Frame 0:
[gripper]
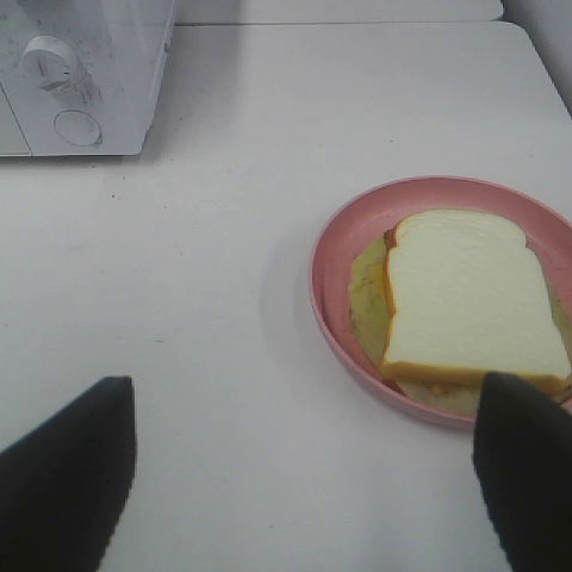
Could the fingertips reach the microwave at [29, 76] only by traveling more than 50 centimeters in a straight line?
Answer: no
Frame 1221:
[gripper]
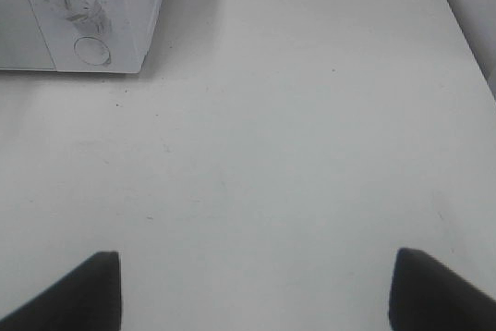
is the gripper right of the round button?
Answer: yes
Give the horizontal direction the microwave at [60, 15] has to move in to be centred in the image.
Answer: right
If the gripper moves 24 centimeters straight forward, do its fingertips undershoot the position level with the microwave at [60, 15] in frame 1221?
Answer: yes
